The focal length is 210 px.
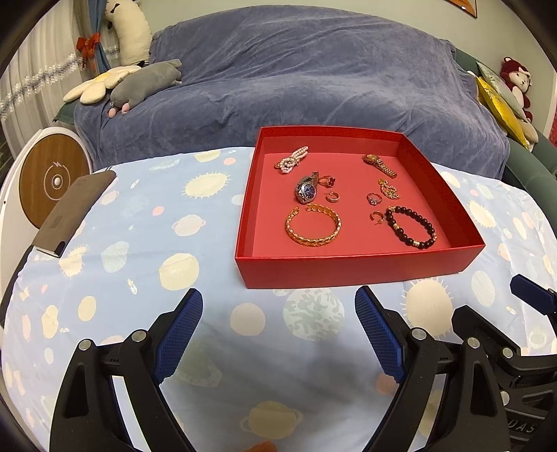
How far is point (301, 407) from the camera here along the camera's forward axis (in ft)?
0.394

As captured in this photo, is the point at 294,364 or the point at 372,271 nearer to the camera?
the point at 294,364

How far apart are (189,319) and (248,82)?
963 millimetres

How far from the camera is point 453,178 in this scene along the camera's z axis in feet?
0.993

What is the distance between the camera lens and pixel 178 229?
235 mm

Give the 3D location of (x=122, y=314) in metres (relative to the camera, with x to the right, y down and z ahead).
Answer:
(-0.161, 0.082, 0.165)

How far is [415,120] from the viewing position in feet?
2.030

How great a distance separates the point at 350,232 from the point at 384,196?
0.089 m

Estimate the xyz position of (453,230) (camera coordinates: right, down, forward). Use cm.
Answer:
(20.6, -0.4, 19.5)

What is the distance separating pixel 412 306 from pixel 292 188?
0.198 m

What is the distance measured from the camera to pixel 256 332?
16.1cm

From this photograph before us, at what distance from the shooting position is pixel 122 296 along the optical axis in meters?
0.178

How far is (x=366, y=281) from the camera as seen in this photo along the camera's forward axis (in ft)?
0.584

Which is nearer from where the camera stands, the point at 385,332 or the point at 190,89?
the point at 385,332

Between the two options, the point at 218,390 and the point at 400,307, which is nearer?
the point at 218,390

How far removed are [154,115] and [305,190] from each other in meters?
0.807

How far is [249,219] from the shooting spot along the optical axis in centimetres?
20.5

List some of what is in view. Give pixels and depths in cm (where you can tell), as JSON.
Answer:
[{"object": "blue-faced watch", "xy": [306, 190], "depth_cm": 25.2}, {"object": "pearl bracelet", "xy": [291, 160]}, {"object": "gold watch", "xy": [379, 165], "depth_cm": 29.7}, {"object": "pale blue planet-print cloth", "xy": [139, 250], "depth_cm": 21.6}, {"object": "red tray", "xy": [355, 269], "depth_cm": 16.2}, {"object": "gold bangle", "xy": [313, 226]}]
